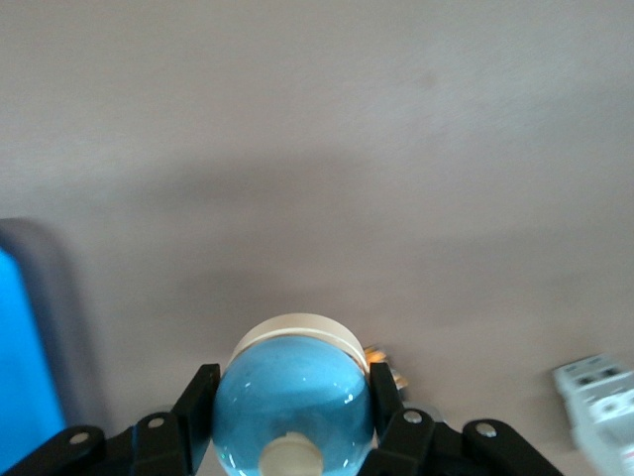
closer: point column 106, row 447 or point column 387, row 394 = point column 106, row 447
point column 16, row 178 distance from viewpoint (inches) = 10.3
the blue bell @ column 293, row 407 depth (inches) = 4.7
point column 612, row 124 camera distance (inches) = 9.6
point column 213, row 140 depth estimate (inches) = 10.0
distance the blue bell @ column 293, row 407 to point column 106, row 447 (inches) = 2.1
